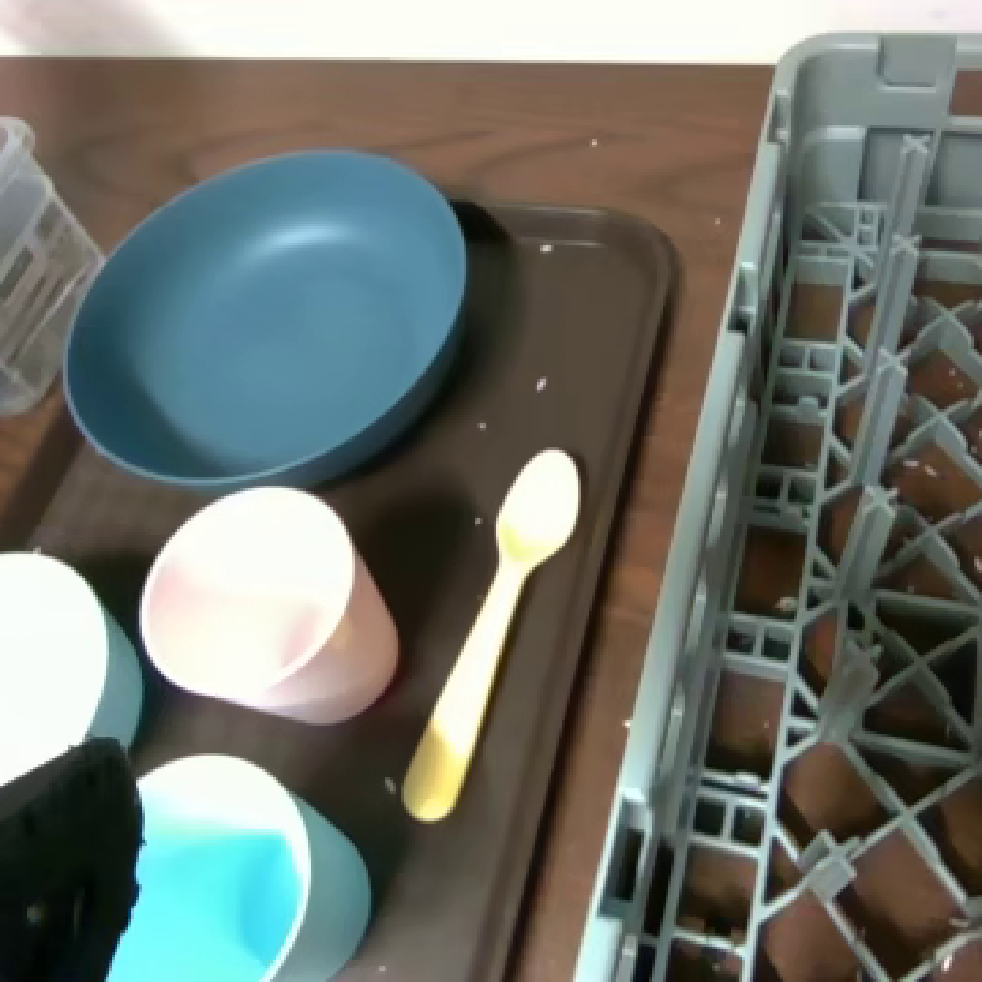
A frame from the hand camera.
What's the distance from my viewpoint to the small light blue cup located at 252,909?
32.8 cm
Looking at the pink cup located at 265,615, how wide is it?
9.0 cm
